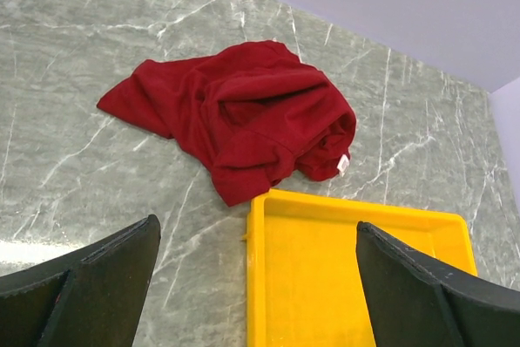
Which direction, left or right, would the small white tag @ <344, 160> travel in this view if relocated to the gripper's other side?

left

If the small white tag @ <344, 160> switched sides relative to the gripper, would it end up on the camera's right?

no

